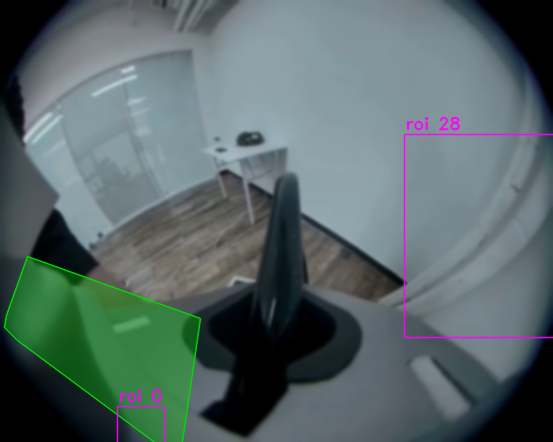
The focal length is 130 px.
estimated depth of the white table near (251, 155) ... 1.02 metres
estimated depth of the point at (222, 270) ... 1.10 metres
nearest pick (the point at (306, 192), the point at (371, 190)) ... the point at (371, 190)
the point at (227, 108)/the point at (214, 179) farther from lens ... the point at (214, 179)
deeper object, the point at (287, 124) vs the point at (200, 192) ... the point at (200, 192)
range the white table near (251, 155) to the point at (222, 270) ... 1.05 metres
